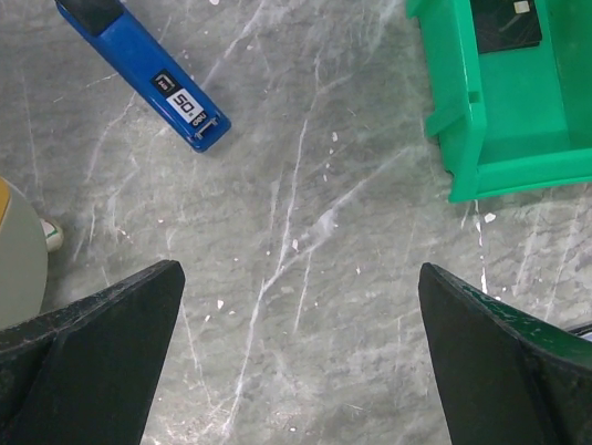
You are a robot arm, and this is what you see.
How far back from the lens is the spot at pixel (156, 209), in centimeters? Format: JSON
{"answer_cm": 31.0}
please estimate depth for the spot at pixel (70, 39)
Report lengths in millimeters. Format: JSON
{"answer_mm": 313}
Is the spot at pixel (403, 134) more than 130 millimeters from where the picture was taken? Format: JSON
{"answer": true}
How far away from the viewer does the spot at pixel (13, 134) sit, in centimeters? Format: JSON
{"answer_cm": 31.0}
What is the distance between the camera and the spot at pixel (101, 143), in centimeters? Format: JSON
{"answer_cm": 31.1}
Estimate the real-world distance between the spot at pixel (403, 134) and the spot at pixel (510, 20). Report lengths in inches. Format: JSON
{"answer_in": 4.7}
